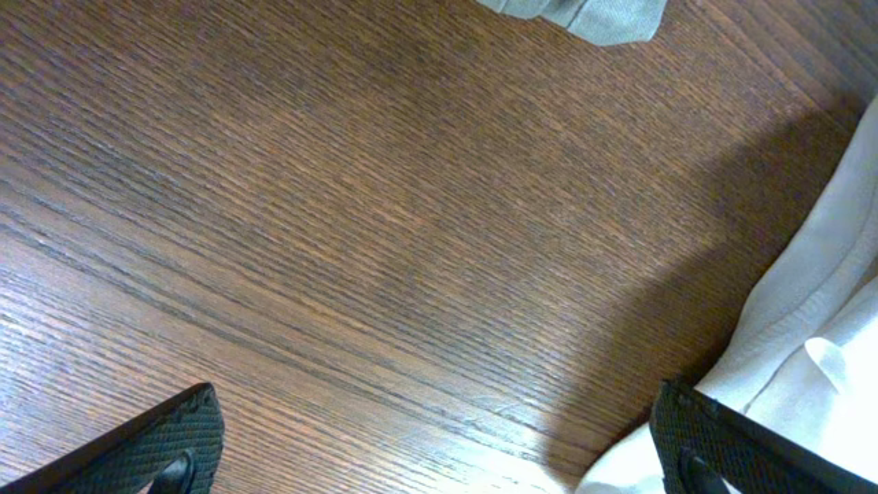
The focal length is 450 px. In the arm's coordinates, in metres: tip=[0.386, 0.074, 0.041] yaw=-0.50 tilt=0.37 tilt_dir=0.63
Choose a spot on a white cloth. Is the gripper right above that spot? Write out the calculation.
White cloth: pixel (793, 371)
Going straight down, the gripper lands at: (411, 330)
Offset right in the image ≈ 0.153 m
Offset up in the image ≈ -0.024 m
Image right, in the arm's axes = (cos(yaw), sin(yaw)) = (cos(-0.50), sin(-0.50)) = (0.878, -0.479)
Image up, in the arm's axes = (-sin(yaw), cos(yaw)) = (0.479, 0.878)
Move = offset right · image right + offset up · image up = 0.153 · (0.878, -0.479) + (-0.024) · (0.479, 0.878) = (0.123, -0.094) m
Goal = tip + move = (0.386, 0.074) + (0.123, -0.094) = (0.509, -0.020) m
Length of the move = √(0.123² + (-0.094)²) = 0.155 m
Lined up (within 0.02 m)? 0.155 ≥ 0.02, so no
